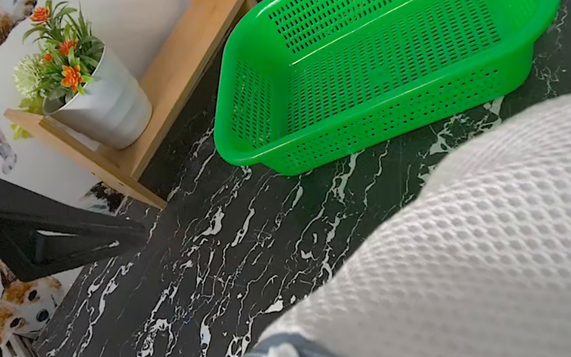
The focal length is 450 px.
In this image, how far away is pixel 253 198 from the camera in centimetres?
60.1

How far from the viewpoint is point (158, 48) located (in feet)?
2.690

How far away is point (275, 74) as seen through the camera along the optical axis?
0.659 meters

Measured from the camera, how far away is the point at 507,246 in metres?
0.120

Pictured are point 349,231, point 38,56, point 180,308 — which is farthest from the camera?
point 38,56

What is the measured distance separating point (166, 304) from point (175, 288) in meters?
0.022

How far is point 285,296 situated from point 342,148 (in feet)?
0.553

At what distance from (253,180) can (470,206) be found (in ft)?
1.627

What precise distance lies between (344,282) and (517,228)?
49mm

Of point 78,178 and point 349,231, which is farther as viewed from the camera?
point 78,178

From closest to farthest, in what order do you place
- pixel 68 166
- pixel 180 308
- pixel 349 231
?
pixel 349 231, pixel 180 308, pixel 68 166

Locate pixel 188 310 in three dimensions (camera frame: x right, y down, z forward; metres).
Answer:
(-0.123, 0.155, 0.567)

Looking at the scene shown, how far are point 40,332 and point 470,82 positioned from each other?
0.781m

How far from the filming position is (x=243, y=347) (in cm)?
49.7

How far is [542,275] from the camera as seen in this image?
0.115m

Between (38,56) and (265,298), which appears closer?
(265,298)

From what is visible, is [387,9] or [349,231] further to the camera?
[387,9]

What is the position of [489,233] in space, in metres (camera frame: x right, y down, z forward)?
(0.055, 0.014, 0.123)

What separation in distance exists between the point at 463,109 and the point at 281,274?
26.0cm

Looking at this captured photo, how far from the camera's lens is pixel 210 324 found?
21.12 inches

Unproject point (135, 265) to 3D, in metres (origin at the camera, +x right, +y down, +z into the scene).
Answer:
(-0.226, 0.120, 0.668)

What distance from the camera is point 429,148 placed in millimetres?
489

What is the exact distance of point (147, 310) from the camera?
0.608 meters
